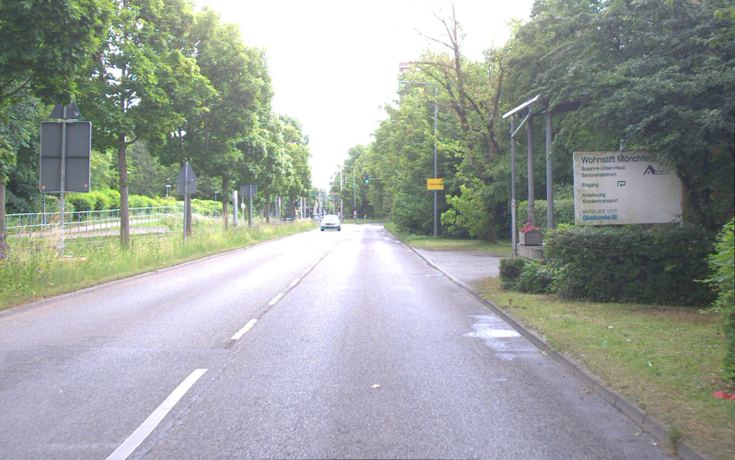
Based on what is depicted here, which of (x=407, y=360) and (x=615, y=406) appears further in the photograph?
(x=407, y=360)

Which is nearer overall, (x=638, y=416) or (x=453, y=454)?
(x=453, y=454)

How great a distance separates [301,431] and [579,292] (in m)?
11.7

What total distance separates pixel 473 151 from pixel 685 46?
35.6 metres

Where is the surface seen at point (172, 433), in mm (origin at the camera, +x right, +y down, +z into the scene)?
(-1366, 1469, 9314)

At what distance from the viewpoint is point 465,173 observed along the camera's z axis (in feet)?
220

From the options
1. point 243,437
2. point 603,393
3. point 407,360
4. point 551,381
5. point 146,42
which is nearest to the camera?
point 243,437

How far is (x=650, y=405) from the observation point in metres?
9.84

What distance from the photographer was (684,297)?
66.9 feet

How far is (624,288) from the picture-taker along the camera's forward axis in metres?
20.3

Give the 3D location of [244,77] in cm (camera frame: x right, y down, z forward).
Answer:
(-444, -540, 4836)

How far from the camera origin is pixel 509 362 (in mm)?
13671

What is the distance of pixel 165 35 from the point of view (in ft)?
125

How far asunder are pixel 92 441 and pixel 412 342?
23.9 ft

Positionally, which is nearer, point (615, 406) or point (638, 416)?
point (638, 416)

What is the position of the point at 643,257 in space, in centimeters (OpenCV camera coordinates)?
(433, 50, 2038)

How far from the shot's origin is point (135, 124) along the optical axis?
36741 millimetres

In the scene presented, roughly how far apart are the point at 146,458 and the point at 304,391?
10.8 feet

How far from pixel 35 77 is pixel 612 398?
55.4 ft

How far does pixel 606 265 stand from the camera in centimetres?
2017

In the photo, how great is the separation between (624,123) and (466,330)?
4.94 metres

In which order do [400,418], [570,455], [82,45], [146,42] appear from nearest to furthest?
1. [570,455]
2. [400,418]
3. [82,45]
4. [146,42]

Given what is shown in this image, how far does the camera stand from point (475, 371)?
510 inches
